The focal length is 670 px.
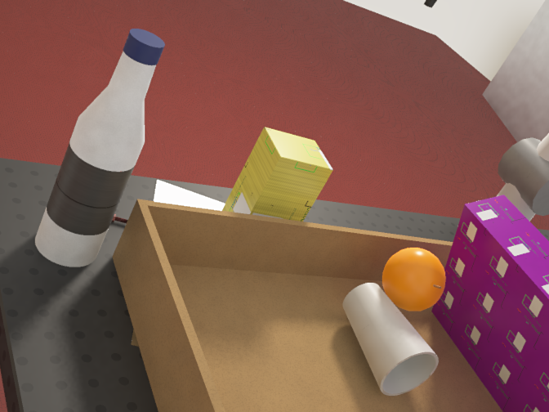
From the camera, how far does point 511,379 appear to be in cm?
73.6

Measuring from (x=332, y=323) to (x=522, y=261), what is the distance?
0.217 meters

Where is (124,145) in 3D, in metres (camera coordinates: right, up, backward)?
(-0.129, 0.052, -0.589)

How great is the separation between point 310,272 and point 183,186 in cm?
19.4

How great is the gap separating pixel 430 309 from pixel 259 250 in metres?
0.269

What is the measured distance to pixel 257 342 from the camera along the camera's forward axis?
0.676 m

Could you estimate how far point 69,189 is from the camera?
23.99 inches

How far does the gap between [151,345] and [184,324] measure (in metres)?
0.061

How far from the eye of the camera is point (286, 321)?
0.724m

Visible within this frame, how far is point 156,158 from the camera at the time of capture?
233.4 centimetres

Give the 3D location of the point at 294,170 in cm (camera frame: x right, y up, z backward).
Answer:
(2.2, 3.9, -74.6)

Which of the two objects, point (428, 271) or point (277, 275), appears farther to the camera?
point (277, 275)

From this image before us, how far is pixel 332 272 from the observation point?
2.721 ft

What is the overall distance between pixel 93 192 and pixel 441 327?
0.478 meters

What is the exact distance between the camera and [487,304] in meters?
0.751

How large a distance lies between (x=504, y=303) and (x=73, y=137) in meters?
0.471

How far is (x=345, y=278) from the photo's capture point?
2.779 feet

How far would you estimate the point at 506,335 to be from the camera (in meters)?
0.729

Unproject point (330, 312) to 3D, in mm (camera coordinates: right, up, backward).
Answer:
(64, -122, -773)
